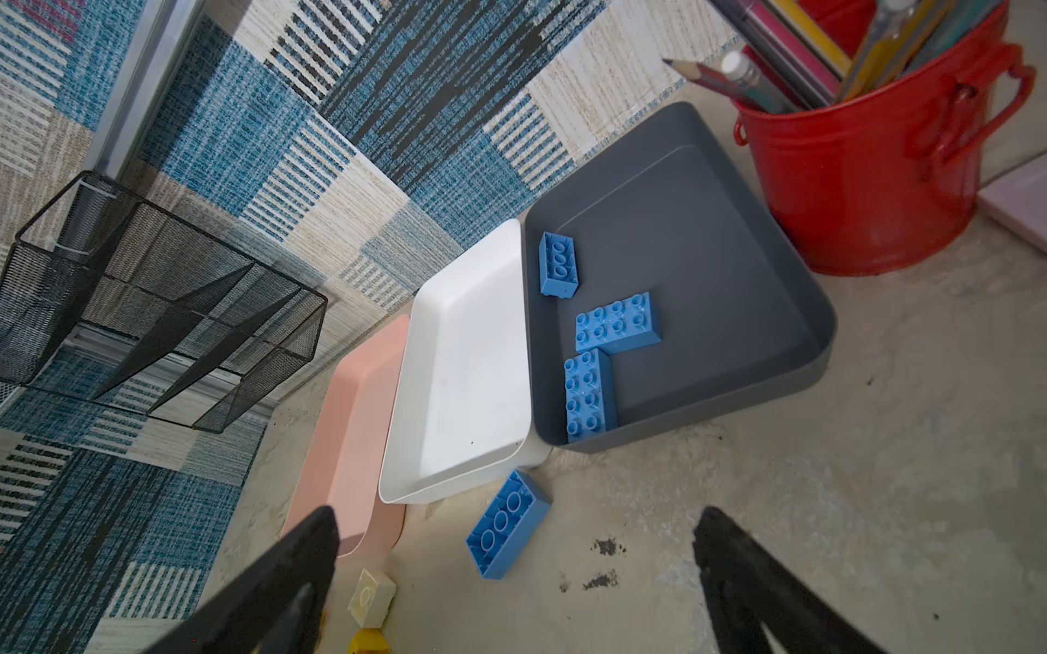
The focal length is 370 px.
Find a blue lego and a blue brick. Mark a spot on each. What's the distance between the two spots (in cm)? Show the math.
Blue lego: at (510, 521), depth ≈ 26.7 cm
Blue brick: at (587, 371), depth ≈ 28.0 cm
Gap in the image plane ≈ 11.6 cm
Depth gap = 28.0 − 26.7 = 1.3 cm
Straight-line distance = √(gap in the image plane² + depth gap²) = √(11.6² + 1.3²) = 11.7 cm
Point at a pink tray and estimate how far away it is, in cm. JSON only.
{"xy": [343, 459], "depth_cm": 50.4}
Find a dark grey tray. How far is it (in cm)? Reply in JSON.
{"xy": [671, 228], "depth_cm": 32.0}
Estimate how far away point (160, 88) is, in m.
0.391
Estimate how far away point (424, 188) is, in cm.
51.8
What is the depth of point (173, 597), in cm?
62.9
